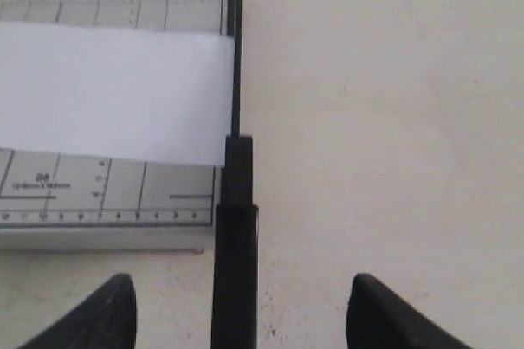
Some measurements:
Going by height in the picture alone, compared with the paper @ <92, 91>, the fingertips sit lower.
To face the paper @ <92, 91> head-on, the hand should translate 9.5 cm left and 3.5 cm up.
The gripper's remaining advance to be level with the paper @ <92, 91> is 17.9 cm.
